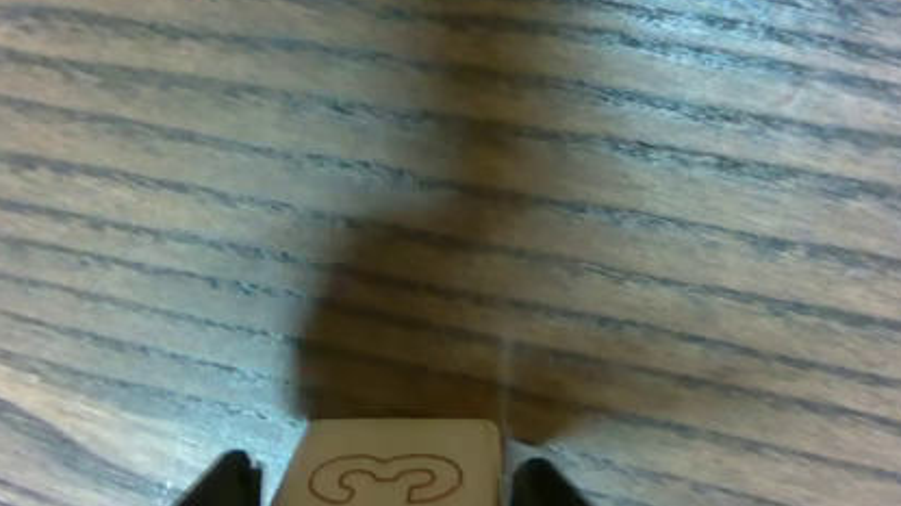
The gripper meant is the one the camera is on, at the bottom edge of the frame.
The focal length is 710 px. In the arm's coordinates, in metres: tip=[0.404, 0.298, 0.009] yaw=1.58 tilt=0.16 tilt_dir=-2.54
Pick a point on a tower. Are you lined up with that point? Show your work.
Tower: at (378, 500)
Where the gripper would land: (402, 492)
Gap right in the image: about -0.002 m
Gap up in the image: about 0.005 m
Image right, in the arm's axes = (cos(yaw), sin(yaw)) = (cos(1.58), sin(1.58)) = (-0.009, 1.000)
Image up, in the arm's axes = (-sin(yaw), cos(yaw)) = (-1.000, -0.009)
Move = gap right * image right + gap up * image up = -0.002 * (-0.009, 1.000) + 0.005 * (-1.000, -0.009) = (-0.005, -0.002) m
New position = tip + move = (0.404, 0.298) + (-0.005, -0.002) = (0.399, 0.296) m
Length of the move = sqrt((-0.005)^2 + (-0.002)^2) = 0.005 m
Lined up (within 0.02 m)? 0.005 < 0.02, so yes
